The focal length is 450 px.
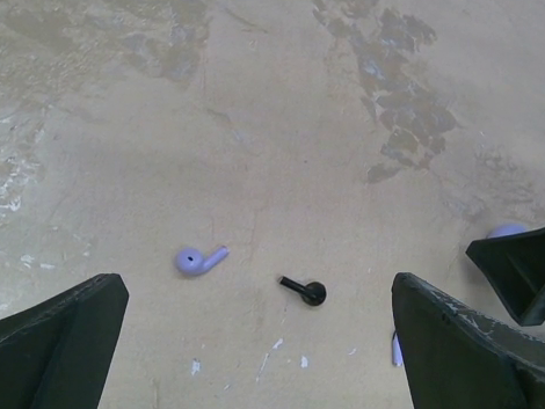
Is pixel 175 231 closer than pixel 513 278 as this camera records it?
Yes

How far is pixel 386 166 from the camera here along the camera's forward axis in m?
0.35

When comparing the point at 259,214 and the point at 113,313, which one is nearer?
the point at 113,313

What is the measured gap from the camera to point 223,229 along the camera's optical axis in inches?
11.42

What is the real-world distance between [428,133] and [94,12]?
26.9 cm

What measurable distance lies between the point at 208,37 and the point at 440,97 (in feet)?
0.68

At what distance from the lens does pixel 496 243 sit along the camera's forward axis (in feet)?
1.04

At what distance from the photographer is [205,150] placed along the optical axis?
0.30 metres

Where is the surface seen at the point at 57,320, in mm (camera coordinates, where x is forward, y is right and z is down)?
(104, -50, 27)

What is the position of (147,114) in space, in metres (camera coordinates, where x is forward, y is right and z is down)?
(0.288, -0.079, -0.057)

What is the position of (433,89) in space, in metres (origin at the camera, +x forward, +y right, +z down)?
(0.393, 0.141, -0.101)

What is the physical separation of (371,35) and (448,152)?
0.389 ft

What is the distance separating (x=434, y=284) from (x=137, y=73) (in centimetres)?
26.3

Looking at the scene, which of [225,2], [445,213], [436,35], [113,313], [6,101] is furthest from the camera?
[436,35]

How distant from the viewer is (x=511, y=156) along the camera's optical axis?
1.356 ft

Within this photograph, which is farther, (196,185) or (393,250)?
(393,250)

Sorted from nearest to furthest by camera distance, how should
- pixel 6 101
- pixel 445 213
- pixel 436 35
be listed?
1. pixel 6 101
2. pixel 445 213
3. pixel 436 35

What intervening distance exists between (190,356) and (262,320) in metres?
0.05

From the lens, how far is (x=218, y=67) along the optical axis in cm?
31.5

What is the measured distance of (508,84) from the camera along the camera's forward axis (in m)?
0.44

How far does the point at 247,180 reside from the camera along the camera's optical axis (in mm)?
305

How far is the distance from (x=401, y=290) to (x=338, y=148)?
21.4cm

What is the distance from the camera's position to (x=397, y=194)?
351 mm
